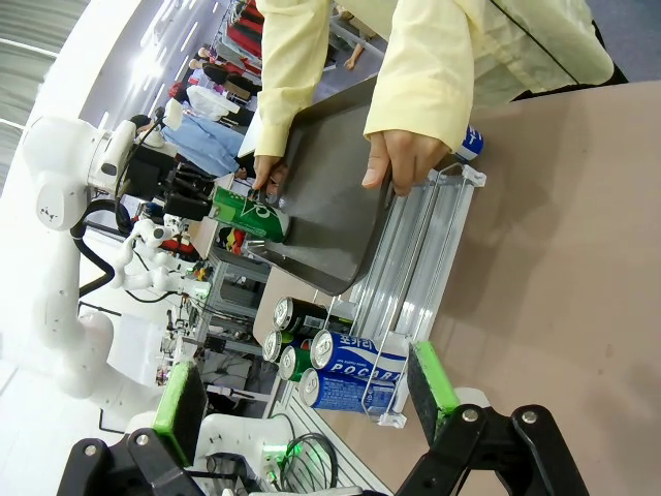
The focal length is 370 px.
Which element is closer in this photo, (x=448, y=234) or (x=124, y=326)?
(x=448, y=234)

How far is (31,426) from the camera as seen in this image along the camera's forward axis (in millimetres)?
2327

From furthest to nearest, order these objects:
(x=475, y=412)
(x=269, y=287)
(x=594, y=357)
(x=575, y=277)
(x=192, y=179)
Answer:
(x=269, y=287)
(x=192, y=179)
(x=575, y=277)
(x=594, y=357)
(x=475, y=412)

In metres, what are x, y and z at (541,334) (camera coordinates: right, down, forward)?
(0.234, 0.087, 0.364)

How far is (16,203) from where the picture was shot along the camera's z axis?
276.6 cm

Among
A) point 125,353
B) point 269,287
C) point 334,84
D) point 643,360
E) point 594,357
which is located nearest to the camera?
point 643,360

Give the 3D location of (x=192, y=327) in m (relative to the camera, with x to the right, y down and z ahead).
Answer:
(-1.048, 0.543, 2.671)

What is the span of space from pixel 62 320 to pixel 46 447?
3.172 meters

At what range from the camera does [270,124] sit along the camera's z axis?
67.1 cm

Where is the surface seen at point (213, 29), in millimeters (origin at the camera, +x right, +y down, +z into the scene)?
(-1435, -2758, 3829)

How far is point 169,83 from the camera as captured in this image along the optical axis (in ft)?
12.140

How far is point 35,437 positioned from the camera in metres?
2.301

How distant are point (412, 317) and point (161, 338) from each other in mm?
2730

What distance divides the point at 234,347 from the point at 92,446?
2693 mm

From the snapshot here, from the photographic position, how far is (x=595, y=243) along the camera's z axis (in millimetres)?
334

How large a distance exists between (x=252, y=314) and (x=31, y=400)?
2.366 meters

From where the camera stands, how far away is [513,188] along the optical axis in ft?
1.496

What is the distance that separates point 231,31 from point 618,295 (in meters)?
4.274

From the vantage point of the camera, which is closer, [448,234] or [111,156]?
[111,156]

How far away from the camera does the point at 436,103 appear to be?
33.4 cm

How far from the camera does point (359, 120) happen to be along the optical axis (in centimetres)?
51.5

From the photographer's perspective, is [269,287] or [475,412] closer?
[475,412]

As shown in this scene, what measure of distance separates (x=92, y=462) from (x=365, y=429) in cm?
54.1
